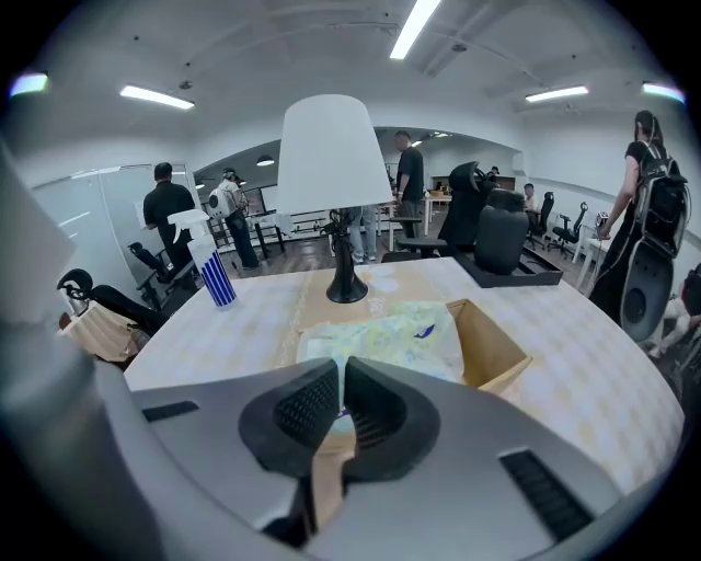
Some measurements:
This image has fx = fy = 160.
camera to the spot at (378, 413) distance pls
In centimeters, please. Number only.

7.0

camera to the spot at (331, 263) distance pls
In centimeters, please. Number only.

220.2

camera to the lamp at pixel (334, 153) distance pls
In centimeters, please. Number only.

21.4

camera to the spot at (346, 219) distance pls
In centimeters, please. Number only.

29.8

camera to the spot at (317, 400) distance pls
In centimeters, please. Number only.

7.5

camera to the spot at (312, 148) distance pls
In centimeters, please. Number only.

21.2

